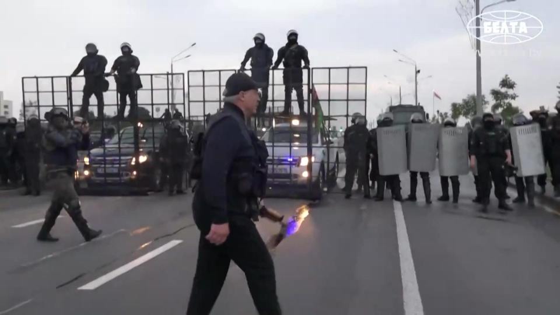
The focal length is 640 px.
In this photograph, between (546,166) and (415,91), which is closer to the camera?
(546,166)

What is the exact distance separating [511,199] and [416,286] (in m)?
8.71

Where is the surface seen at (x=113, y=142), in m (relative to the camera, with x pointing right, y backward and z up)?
(-4.15, -15.86, 0.39)

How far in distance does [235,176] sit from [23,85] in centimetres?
1313

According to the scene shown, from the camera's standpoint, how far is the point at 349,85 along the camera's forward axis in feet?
48.6

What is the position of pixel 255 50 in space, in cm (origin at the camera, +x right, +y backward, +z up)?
(-57, -1494, 252)

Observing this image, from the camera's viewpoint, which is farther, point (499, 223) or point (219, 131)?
point (499, 223)

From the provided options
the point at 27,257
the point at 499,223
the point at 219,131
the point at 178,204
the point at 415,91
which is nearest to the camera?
the point at 219,131

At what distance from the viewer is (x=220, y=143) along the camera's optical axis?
3971 mm

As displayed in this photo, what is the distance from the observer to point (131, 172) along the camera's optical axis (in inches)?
624

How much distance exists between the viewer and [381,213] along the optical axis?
12.2 metres

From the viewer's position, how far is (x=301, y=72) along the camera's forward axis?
571 inches

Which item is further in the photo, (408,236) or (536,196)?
(536,196)

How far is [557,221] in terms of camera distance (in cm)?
1121

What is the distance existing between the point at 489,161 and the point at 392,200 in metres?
2.84

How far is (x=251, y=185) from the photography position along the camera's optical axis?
4105 mm

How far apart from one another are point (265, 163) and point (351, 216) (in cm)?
779

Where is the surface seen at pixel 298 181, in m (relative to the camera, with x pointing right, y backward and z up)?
(0.42, -14.38, -0.55)

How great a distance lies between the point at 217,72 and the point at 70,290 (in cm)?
917

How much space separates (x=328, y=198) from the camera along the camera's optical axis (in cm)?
1499

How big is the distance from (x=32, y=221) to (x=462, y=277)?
800cm

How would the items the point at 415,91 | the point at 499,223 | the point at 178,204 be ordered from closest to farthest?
1. the point at 499,223
2. the point at 178,204
3. the point at 415,91

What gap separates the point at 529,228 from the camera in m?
10.5
